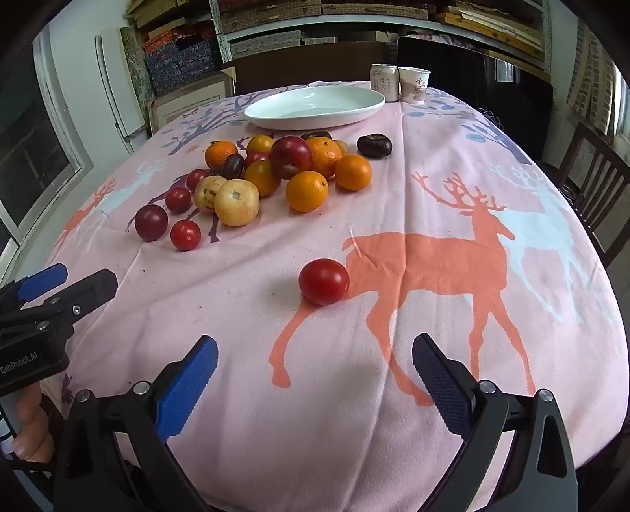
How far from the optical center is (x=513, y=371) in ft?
0.335

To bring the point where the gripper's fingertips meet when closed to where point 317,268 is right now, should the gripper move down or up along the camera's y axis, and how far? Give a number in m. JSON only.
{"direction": "up", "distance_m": 0.037}

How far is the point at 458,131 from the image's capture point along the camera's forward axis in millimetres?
290

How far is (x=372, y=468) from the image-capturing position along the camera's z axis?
3.32 inches

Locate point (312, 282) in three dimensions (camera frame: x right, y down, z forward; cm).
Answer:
(-0.2, 0.8, 13.9)

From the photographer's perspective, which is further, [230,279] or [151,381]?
[230,279]

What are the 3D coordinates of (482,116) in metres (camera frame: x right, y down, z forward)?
(0.345, -0.315, 0.338)

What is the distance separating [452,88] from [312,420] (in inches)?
54.14

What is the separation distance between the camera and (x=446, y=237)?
176mm

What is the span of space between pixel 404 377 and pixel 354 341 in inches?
1.41

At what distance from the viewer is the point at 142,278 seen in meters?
0.187

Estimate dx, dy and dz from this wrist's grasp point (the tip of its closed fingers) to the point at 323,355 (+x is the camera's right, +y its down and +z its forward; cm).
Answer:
(0.3, 1.2, 0.1)

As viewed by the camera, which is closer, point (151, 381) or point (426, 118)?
point (151, 381)

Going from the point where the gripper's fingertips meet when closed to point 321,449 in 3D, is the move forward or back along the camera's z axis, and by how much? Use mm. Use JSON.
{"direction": "back", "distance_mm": 34}

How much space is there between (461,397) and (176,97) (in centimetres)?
166.3

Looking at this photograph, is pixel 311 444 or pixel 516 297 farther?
pixel 516 297

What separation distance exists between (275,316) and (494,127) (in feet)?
1.604

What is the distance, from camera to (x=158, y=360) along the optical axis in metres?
0.129

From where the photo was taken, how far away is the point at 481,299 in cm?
13.9

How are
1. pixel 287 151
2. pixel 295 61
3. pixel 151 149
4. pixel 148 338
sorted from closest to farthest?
pixel 148 338
pixel 287 151
pixel 151 149
pixel 295 61

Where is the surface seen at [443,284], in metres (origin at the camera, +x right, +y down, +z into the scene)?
(0.087, 0.011, 0.150)

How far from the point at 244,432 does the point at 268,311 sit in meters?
0.077

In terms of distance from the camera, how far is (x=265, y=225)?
8.15 inches

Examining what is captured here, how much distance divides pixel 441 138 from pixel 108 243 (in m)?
0.483

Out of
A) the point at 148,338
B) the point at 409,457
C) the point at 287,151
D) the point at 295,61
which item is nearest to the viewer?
the point at 409,457

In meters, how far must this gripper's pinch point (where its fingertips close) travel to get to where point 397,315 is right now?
0.051

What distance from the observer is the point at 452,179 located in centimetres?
22.5
